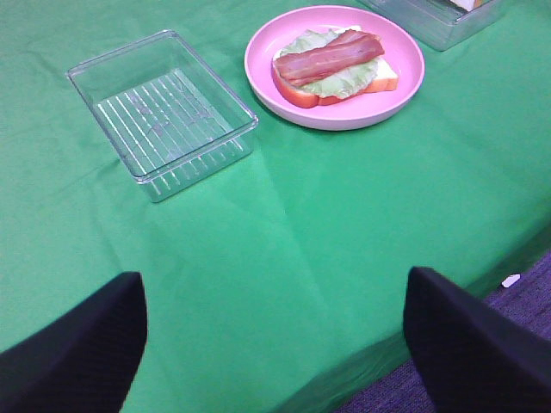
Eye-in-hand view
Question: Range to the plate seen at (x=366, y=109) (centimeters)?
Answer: Maybe 49.0 centimeters.

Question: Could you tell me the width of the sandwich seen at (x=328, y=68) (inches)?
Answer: 5.4 inches

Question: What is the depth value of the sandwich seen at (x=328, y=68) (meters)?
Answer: That's 0.492 meters.

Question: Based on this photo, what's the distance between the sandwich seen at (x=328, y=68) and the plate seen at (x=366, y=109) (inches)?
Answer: Roughly 2.6 inches.

